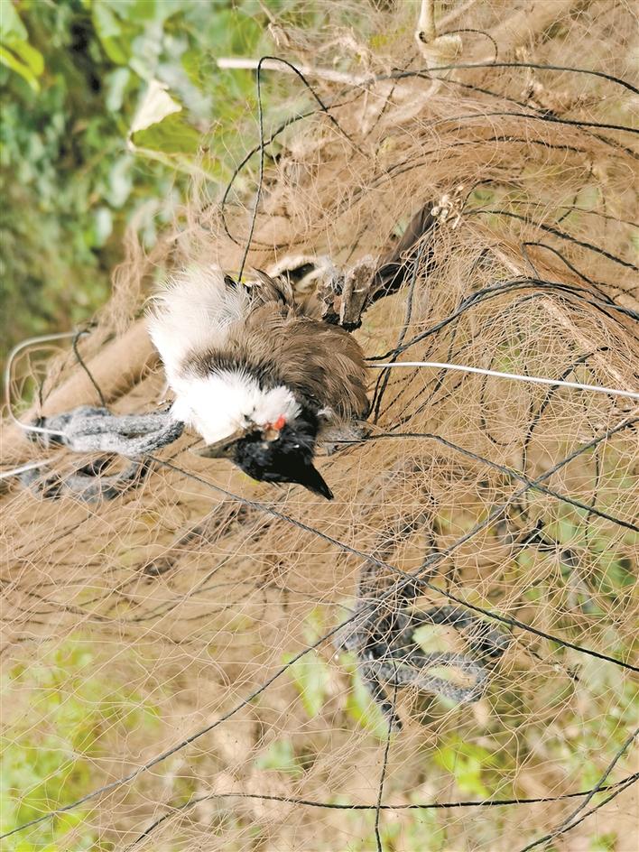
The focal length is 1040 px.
Depth reading at the bird (cm)? 39.0cm.
